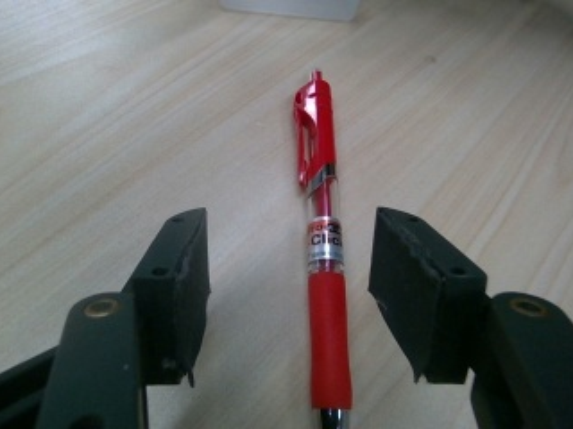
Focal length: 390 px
Point to the red pen, then give the depth in inches. Don't guess: give 'null' if it isn't shown.
x=319, y=242, 5 in
